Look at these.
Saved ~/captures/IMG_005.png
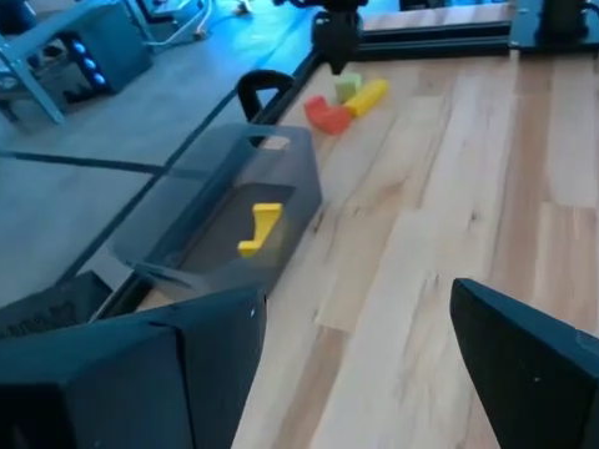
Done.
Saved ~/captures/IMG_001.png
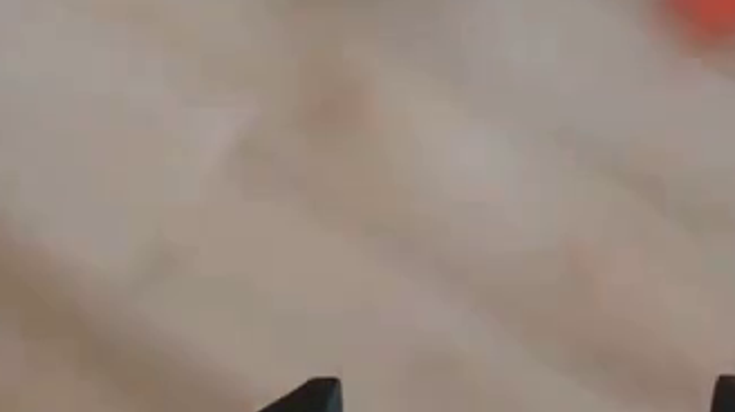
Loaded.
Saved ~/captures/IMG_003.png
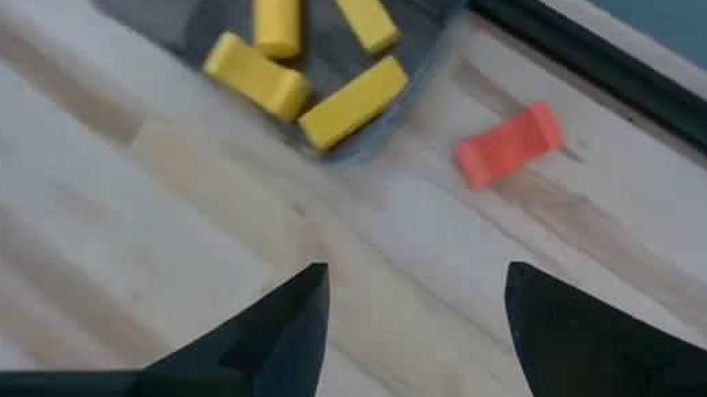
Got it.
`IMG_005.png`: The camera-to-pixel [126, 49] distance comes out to 3.35 m.
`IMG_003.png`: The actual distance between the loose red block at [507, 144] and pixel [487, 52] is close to 0.07 m.
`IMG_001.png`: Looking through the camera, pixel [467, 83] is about 0.28 m away.
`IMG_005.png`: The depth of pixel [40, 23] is 3.11 m.
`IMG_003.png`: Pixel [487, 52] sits 0.30 m from the camera.
